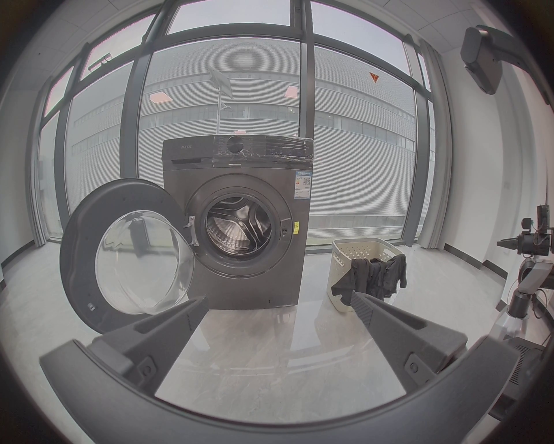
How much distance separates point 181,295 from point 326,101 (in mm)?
1562

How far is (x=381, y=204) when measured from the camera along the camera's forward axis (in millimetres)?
1397

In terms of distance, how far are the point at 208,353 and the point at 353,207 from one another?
1.527 m

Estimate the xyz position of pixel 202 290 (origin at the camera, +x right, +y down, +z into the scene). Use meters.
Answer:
(-0.362, 0.335, 0.648)

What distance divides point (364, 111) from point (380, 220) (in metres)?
1.142

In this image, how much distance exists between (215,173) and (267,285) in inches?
21.16

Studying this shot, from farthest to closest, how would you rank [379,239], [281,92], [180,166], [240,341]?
1. [281,92]
2. [379,239]
3. [240,341]
4. [180,166]

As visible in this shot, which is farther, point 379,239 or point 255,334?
point 379,239

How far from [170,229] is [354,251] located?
938 millimetres

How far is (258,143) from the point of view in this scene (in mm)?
491

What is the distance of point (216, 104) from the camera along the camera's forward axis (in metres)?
0.934

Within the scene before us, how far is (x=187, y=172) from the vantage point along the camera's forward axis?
48.6cm

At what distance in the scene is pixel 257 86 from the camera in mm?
926

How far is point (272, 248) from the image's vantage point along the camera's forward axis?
629 millimetres

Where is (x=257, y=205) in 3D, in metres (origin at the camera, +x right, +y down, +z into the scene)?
(-0.074, -0.066, 0.589)

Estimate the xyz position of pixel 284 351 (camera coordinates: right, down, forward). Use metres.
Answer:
(0.036, 0.550, 0.515)

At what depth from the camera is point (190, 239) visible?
53.0cm

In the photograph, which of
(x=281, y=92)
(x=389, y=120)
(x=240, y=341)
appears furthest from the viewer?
(x=389, y=120)

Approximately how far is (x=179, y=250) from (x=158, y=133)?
1164 mm

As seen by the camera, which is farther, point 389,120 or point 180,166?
point 389,120

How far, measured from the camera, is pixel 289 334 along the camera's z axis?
60.0 centimetres

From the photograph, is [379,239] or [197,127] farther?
[197,127]

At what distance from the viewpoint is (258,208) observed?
594mm
